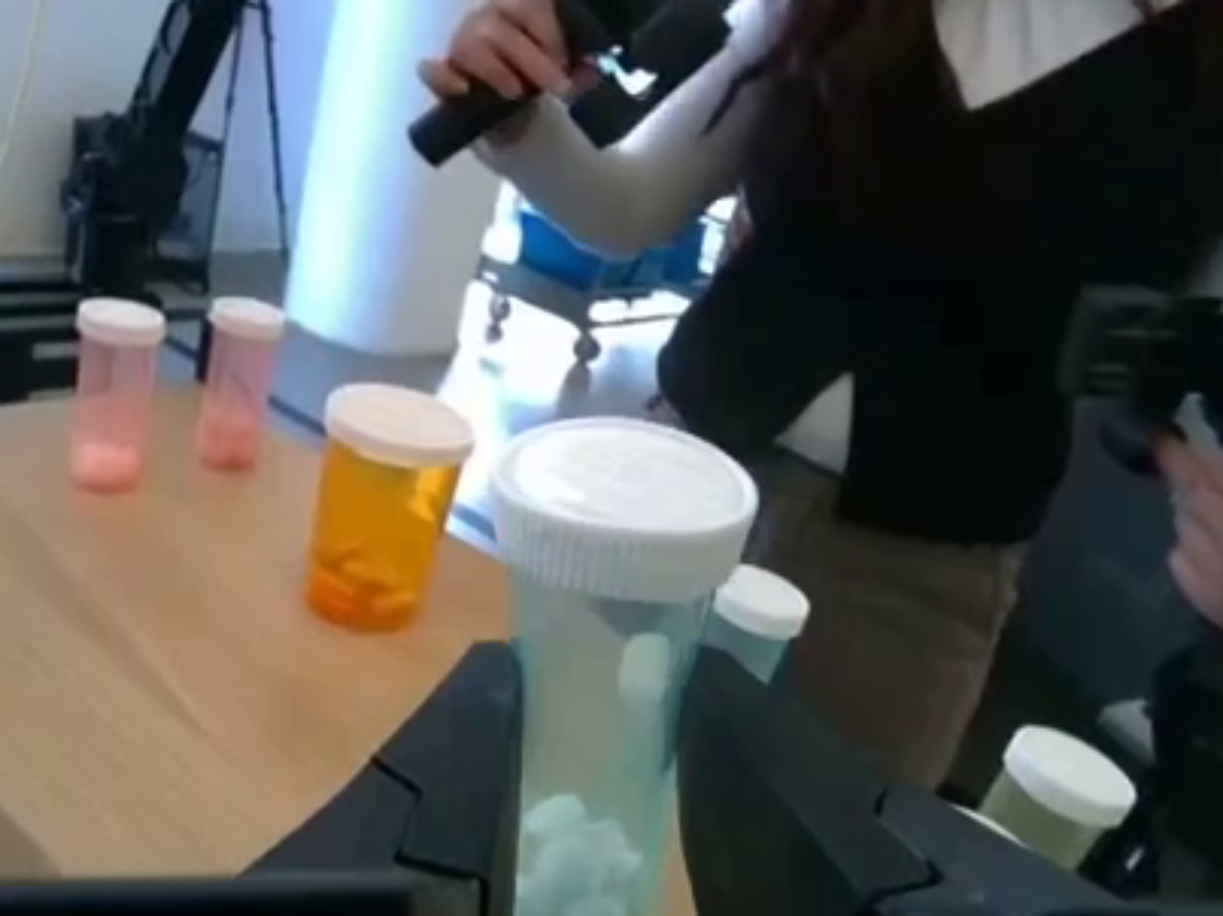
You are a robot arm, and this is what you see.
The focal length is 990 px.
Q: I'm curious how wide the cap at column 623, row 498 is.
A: About 2.4 cm
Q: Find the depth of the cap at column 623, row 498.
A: About 9.3 cm
